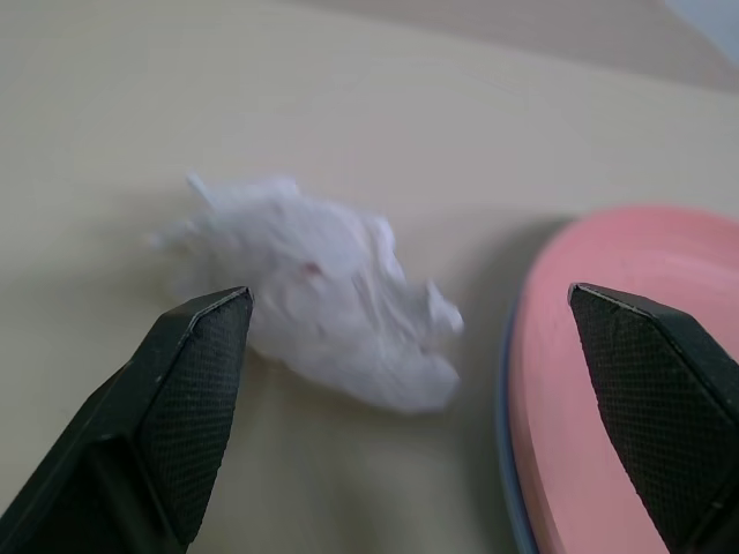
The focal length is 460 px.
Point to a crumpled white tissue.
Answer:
(329,305)

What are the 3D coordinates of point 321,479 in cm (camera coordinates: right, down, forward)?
(-1.1, 5.5, 12.1)

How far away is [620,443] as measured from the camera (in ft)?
0.267

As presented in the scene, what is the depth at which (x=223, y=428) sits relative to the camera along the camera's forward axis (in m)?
0.081

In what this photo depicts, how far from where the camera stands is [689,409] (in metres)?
0.064

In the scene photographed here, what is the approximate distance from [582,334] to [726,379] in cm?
3.5

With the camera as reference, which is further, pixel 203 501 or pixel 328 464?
pixel 328 464

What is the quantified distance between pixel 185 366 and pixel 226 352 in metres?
0.017

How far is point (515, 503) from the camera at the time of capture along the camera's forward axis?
0.118m

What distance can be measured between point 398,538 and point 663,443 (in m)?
0.074

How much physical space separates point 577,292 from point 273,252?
0.075 m

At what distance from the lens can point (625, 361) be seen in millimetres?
81

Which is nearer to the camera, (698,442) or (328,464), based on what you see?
(698,442)

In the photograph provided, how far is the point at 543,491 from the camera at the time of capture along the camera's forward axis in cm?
11.4

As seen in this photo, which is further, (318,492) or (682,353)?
(318,492)

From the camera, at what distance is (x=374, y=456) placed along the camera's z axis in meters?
0.127

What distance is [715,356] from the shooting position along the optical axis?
66mm

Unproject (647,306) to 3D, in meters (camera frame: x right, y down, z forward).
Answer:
(0.049, 0.006, 0.079)
